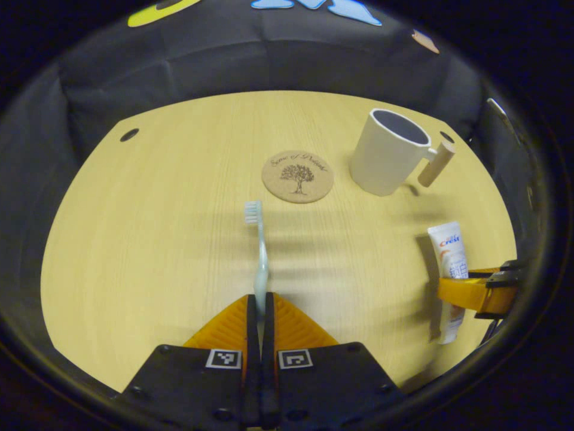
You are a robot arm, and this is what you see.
* **nearest pick (the point at (x=206, y=267), the point at (x=256, y=187)):** The point at (x=206, y=267).
* **depth of the point at (x=214, y=286):** 0.171 m.
* **the point at (x=357, y=276) depth from viewpoint:** 0.190 m.
* **closer to viewer the point at (x=296, y=218) vs the point at (x=314, y=284):** The point at (x=314, y=284).
* **the point at (x=133, y=311) camera depth:** 0.137 m.
* **3D dist the point at (x=256, y=187) to the point at (x=206, y=267):** 0.126 m.
